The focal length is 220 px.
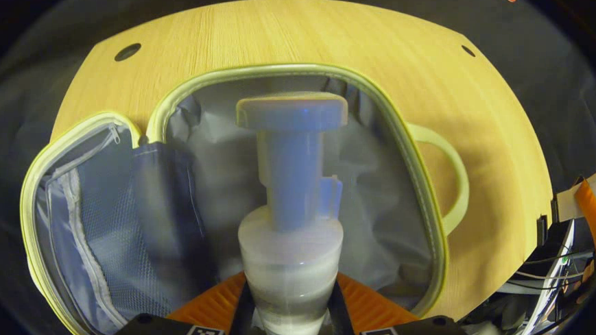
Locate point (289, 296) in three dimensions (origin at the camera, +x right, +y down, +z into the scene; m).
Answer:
(-0.004, 0.071, 0.089)

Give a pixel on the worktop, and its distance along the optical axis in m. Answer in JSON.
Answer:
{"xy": [294, 32], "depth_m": 0.305}

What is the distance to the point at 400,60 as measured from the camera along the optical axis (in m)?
0.32

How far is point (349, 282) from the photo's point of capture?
0.374ft

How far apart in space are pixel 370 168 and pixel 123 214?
0.26 metres

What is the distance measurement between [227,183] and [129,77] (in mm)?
266

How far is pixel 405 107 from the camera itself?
0.945 feet

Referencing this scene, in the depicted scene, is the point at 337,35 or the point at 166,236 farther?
the point at 337,35

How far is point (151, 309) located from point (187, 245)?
0.10m

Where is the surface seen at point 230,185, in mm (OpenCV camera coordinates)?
(-67, 19, 207)

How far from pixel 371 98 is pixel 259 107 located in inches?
6.91

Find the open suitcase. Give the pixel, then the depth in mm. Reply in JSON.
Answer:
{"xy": [403, 141], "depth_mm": 190}

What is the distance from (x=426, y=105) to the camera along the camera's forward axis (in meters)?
0.30

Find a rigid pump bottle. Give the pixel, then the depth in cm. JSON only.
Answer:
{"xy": [291, 222], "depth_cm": 8.8}

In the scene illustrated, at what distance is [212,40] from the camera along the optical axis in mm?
277

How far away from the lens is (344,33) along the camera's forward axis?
0.32 metres

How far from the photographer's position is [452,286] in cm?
21.3

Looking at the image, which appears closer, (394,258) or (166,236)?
(166,236)

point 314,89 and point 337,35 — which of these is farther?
point 337,35

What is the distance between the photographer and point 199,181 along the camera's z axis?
196 mm
